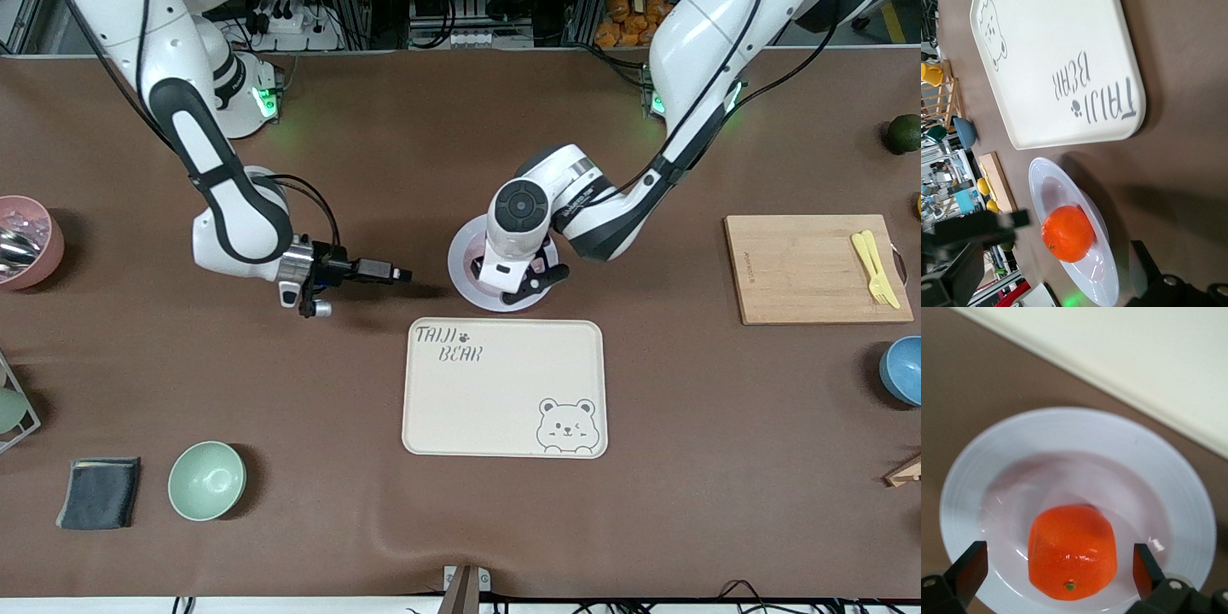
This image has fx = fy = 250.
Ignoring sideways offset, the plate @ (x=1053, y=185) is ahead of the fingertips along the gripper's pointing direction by 206 millimetres.
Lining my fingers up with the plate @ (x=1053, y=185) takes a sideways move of 17 millimetres left.
